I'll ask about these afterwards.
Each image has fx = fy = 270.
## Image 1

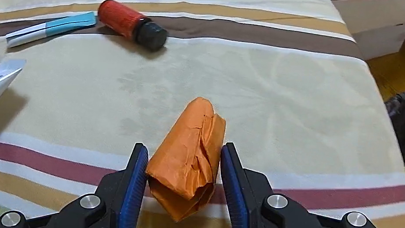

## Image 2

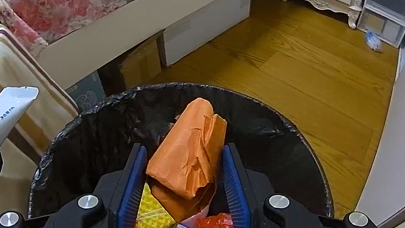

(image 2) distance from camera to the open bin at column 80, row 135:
261 mm
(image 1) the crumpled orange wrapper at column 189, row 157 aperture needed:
28 mm
